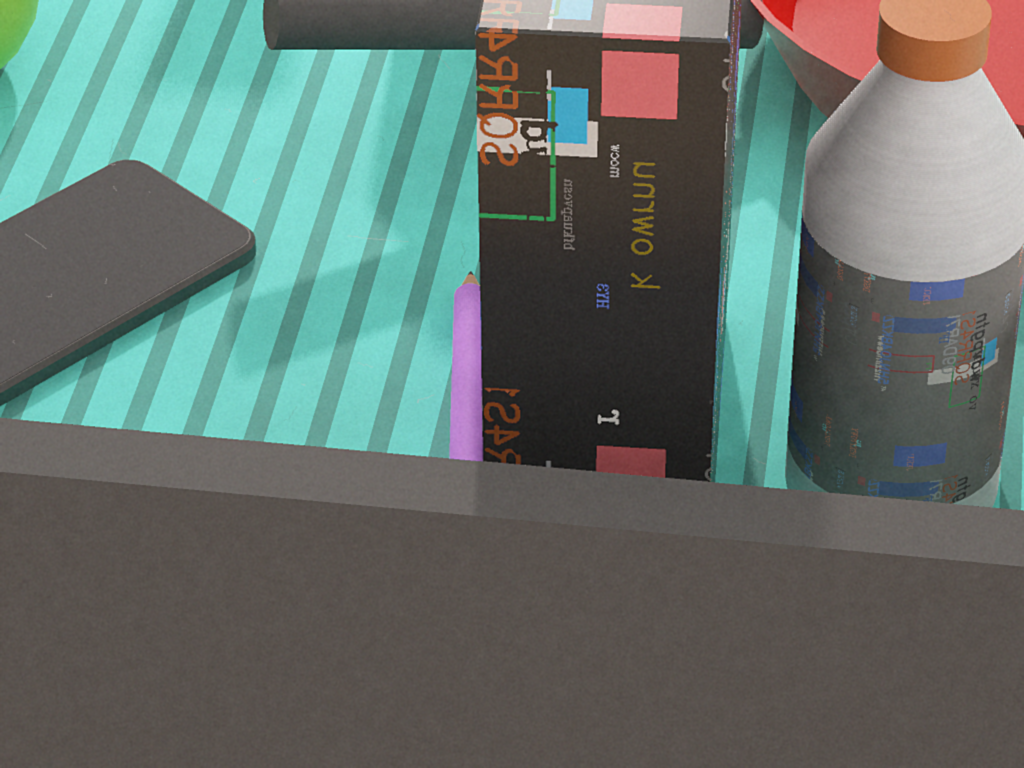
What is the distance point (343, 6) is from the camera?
1.008 meters

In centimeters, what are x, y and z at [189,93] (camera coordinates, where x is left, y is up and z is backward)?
(11.5, 10.3, -109.3)

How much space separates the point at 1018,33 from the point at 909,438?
282mm

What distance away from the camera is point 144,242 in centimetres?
101.1

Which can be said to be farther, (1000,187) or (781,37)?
(781,37)

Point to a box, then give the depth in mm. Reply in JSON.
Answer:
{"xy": [605, 230], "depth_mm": 759}

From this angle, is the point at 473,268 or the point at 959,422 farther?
the point at 473,268

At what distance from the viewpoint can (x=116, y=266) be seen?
100.1 cm

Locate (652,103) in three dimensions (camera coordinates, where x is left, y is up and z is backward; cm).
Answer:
(-3.4, 6.7, -73.4)

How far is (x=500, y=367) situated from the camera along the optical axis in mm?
790

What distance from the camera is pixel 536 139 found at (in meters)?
0.744

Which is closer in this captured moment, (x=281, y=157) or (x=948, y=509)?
(x=948, y=509)

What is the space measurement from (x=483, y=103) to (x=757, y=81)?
372 mm

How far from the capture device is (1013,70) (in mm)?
1093

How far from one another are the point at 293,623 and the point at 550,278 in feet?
0.354

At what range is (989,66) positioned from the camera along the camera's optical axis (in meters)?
1.095

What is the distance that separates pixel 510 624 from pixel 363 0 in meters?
0.315

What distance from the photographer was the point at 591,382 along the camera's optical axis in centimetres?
79.0
